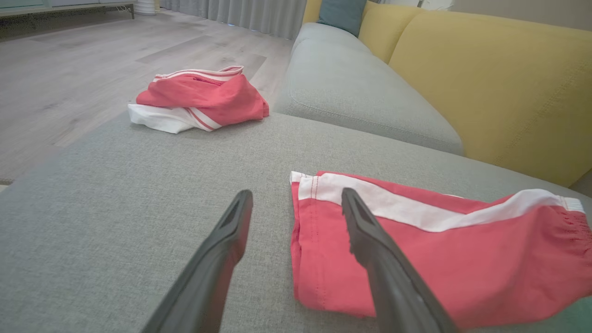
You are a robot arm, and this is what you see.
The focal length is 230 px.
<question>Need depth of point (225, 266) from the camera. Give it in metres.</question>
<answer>0.072 m</answer>
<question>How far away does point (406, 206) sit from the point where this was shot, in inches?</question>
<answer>9.5 in</answer>
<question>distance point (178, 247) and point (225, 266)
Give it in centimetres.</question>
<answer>13.5 cm</answer>
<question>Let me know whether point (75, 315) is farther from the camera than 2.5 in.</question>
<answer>Yes</answer>
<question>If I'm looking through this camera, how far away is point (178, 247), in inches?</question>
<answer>7.1 in</answer>
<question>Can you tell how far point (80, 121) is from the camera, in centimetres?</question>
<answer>84.3 cm</answer>
